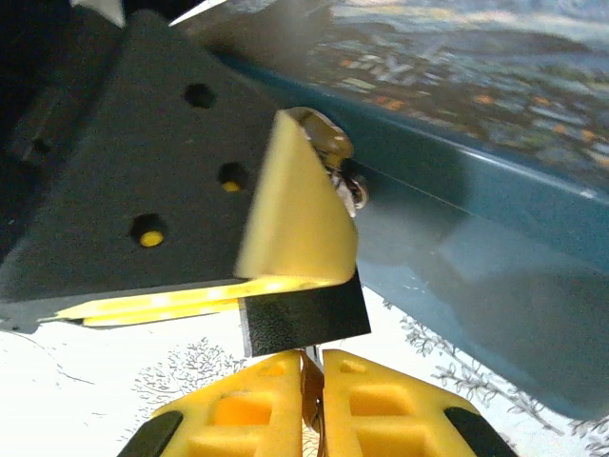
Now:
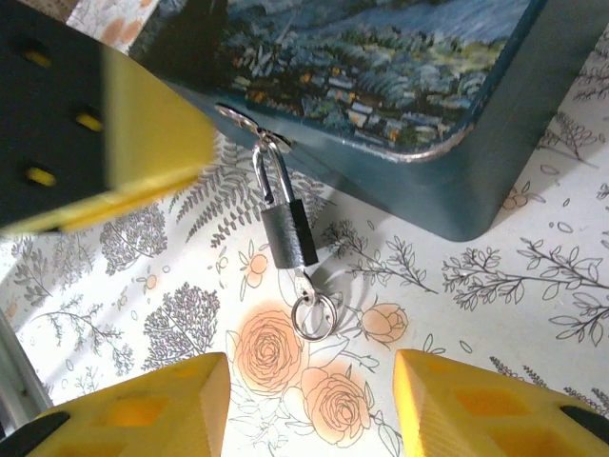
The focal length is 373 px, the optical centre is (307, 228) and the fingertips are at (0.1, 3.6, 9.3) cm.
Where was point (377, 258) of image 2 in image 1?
[476, 367]
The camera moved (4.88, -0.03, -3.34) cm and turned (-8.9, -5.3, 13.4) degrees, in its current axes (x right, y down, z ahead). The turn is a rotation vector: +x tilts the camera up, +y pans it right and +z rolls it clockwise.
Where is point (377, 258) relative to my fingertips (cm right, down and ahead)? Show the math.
In image 1: (476, 367)
Lens distortion: small
Without the rotation = (476, 367) rotated by (8.9, 5.3, -13.4) degrees = (534, 263)
Disparity in x = 534 - 377 = 157 px
Pixels from centre = 534 - 307 = 227 px
Depth = (focal length * move right - pixels from centre * move ahead) / disparity = (373 * 4.88 - 227 * (-3.34)) / 157 = (1820.24 - (-758.18)) / 157 = 2578.42 / 157 = 16.4 cm
Right of the camera = (x - centre x) * depth / focal length = (377 - 307) * 16.4 / 373 = 3.1 cm
Down from the camera = (y - centre y) * depth / focal length = (258 - 228) * 16.4 / 373 = 1.3 cm
Offset = (right, down, depth) - fingertips = (3.1, 1.3, 16.4) - (0.1, 3.6, 9.3) = (3.0, -2.3, 7.1) cm
Would the fingertips close on that exact spot? no
